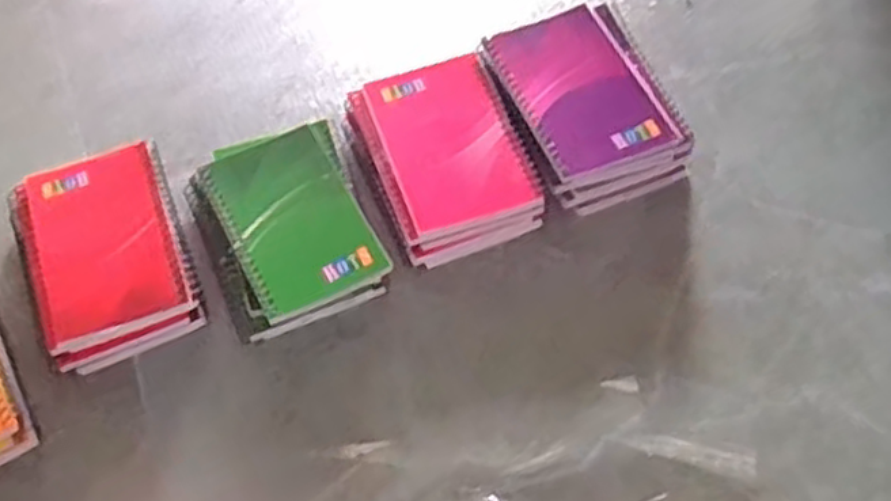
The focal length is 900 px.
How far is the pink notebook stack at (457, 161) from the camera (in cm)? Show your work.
Edges: (400, 73), (486, 249)
Real size ≈ 12.7 cm
Size in the image = √((486 − 400)² + (249 − 73)²) = 196 px
Distance from the camera = focal length × real size / size in the image = 900 × 12.7 / 196 = 58.3 cm
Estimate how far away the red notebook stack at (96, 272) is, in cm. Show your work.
Edges: (73, 161), (134, 356)
Real size ≈ 12.8 cm
Size in the image = √((134 − 73)² + (356 − 161)²) = 204 px
Distance from the camera = focal length × real size / size in the image = 900 × 12.8 / 204 = 56.5 cm
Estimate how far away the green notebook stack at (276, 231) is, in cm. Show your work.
Edges: (254, 139), (322, 319)
Real size ≈ 12.1 cm
Size in the image = √((322 − 254)² + (319 − 139)²) = 192 px
Distance from the camera = focal length × real size / size in the image = 900 × 12.1 / 192 = 56.7 cm
